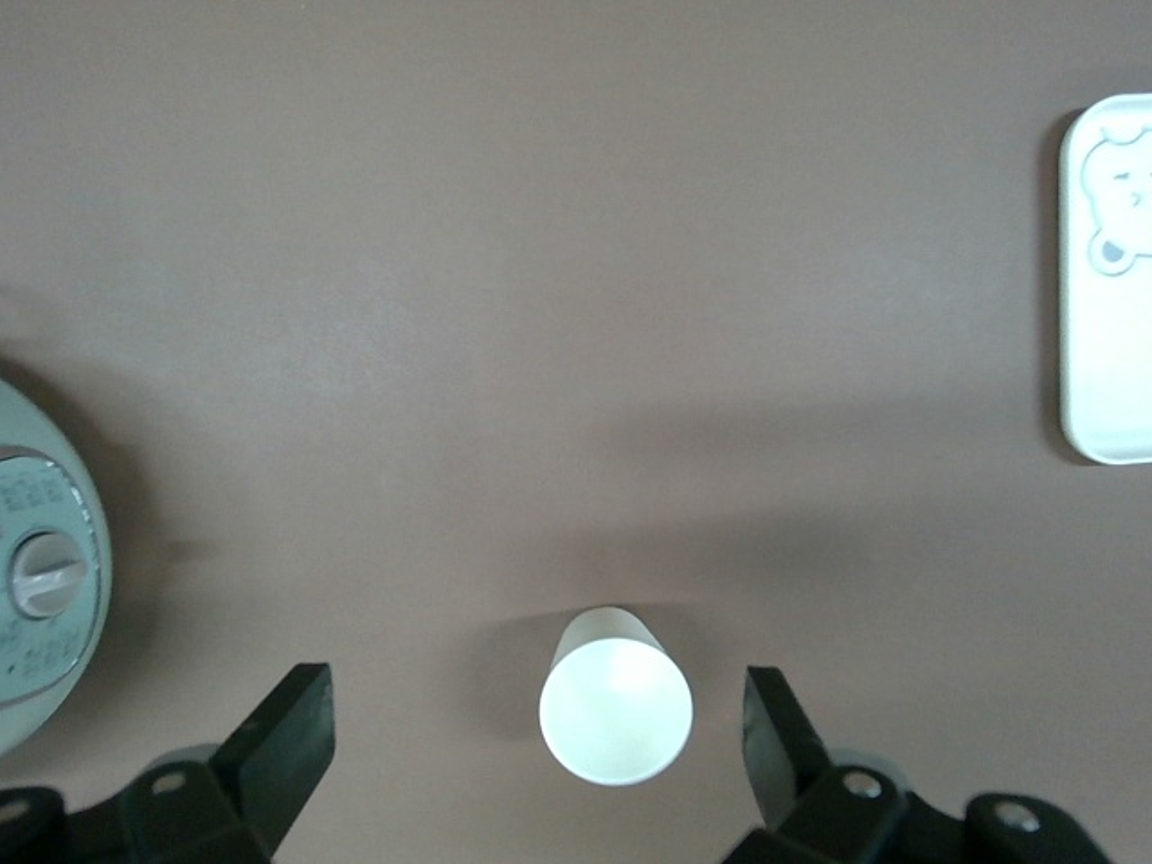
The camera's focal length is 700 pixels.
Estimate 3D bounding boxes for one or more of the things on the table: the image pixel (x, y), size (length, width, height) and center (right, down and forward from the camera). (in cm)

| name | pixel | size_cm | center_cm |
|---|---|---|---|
| white cup | [616, 710] | [7.4, 7.0, 9.2] | [1.8, 13.4, 38.4] |

